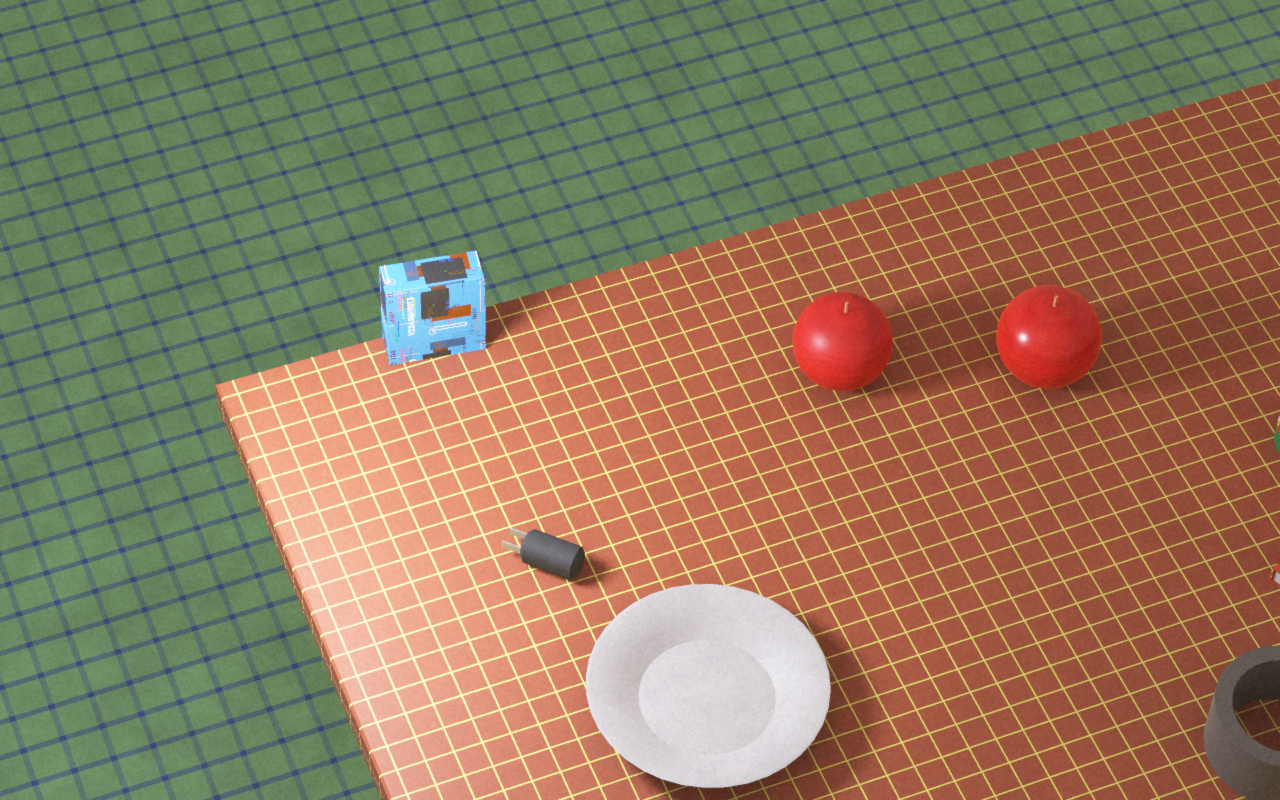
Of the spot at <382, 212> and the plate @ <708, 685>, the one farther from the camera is the spot at <382, 212>.
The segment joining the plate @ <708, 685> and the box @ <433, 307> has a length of 36 centimeters.
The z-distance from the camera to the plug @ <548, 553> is 243 centimeters.
